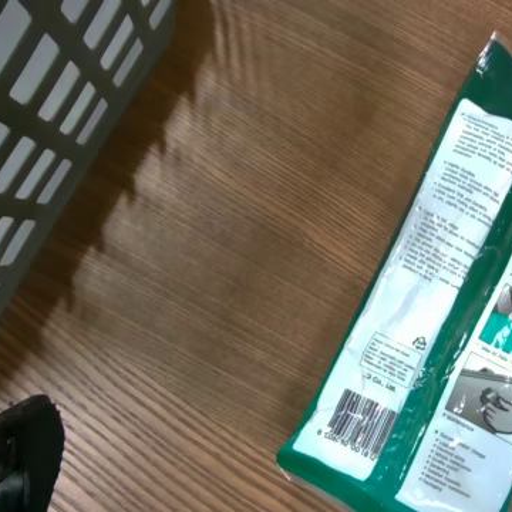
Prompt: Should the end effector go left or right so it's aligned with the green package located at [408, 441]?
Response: Right.

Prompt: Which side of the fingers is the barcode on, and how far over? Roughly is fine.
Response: About 3 centimeters right.

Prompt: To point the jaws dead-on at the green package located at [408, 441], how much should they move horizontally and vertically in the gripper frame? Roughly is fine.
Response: The gripper should go 6 centimeters right and 14 centimeters down.

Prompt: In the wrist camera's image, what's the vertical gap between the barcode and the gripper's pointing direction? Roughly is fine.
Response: Should be 13 centimeters down.

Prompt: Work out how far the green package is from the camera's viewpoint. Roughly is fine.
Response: 27 centimeters or so.

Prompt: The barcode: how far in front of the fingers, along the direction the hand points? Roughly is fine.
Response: 13 centimeters in the pointing direction.

